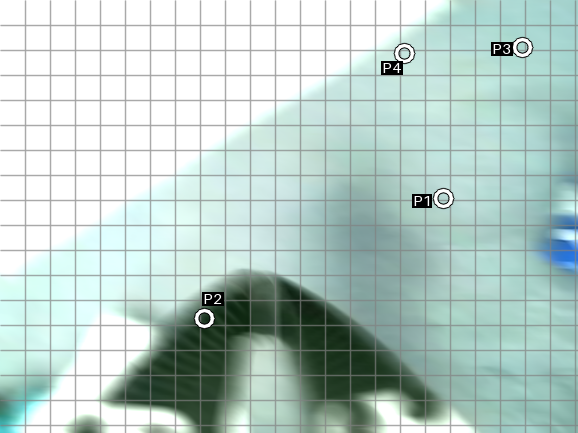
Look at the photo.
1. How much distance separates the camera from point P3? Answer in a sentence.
From where the picture was taken, point P3 is about 421 mm away.
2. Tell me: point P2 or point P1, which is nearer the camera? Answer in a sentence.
Between point P2 and point P1, the one more in the foreground is point P2.
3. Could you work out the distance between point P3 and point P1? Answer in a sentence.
The 3D distance between point P3 and point P1 comes to 194 mm.
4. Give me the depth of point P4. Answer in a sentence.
Along the camera's viewing axis, point P4 is 447 mm out.
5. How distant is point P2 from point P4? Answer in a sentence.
Taking depth into account, point P4 and point P2 are 422 mm apart.
